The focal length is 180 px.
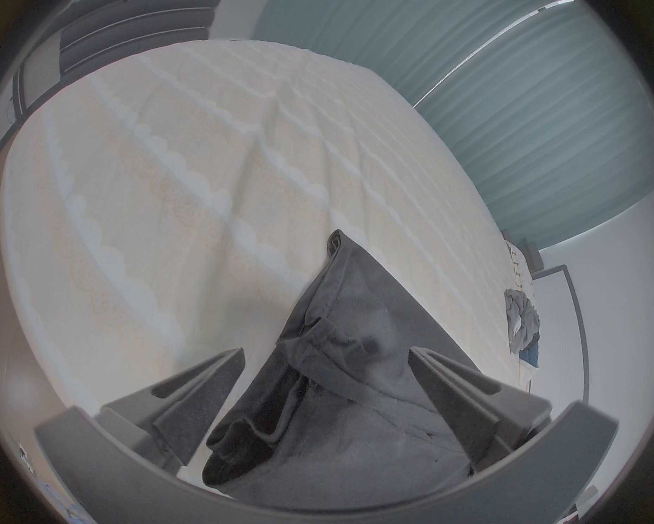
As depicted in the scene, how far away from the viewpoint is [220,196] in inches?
4.48

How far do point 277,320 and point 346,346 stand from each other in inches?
2.02

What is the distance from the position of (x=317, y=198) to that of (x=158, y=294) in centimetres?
14.1

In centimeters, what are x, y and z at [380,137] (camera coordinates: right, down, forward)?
(10.0, -23.1, 29.2)

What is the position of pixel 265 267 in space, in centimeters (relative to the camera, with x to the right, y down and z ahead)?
(-4.2, 0.4, 12.0)

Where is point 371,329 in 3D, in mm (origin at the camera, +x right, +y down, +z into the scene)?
(35, 54, 137)

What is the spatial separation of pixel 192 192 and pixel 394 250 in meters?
0.20

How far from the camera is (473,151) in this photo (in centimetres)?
103.4

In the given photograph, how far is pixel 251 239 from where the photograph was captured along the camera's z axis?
0.12 m

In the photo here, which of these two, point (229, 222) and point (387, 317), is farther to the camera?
point (387, 317)

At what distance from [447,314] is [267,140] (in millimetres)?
307

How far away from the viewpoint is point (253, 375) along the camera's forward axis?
0.09 meters

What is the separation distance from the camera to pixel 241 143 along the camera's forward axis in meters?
0.14

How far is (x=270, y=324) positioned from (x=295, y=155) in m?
0.16

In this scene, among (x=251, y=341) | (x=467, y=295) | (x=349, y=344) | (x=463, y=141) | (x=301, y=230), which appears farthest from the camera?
(x=463, y=141)

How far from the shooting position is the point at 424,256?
9.14 inches

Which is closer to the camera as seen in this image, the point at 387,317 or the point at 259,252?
the point at 259,252

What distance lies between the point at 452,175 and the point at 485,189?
1.13m

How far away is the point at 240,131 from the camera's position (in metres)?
0.14

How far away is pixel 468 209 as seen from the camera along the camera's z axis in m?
0.50

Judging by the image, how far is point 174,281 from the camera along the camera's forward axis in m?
0.09

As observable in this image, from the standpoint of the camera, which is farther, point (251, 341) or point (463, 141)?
point (463, 141)

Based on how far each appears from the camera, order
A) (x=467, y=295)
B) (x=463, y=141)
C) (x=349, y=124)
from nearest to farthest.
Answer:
(x=349, y=124) < (x=467, y=295) < (x=463, y=141)
